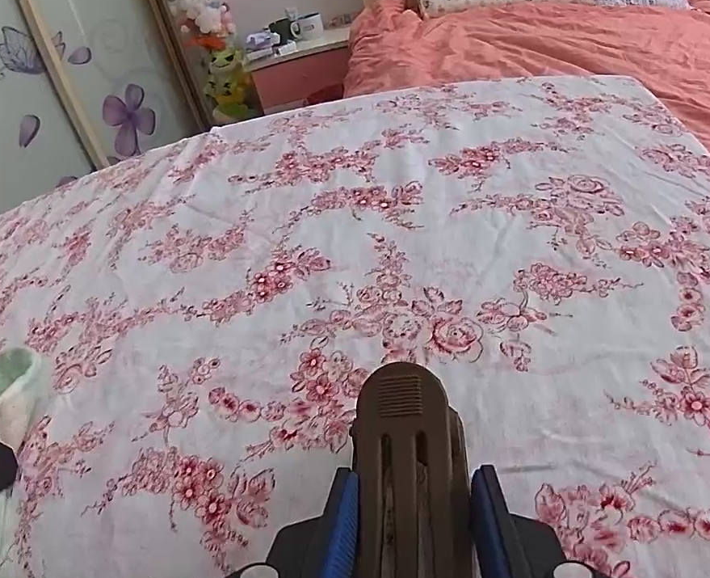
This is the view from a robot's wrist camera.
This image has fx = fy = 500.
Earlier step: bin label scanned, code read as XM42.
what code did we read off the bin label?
The bin label code was XM42.
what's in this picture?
A gripper holds a brown slotted plastic item over a white cloth with a red floral print, with a coral-covered bed, a small cabinet and flower-decorated doors behind.
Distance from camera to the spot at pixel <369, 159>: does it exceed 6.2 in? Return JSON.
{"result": true}
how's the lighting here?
Bright and fairly even
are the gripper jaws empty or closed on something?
They're closed on something.
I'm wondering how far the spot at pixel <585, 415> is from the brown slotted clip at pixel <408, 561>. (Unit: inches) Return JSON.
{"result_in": 3}
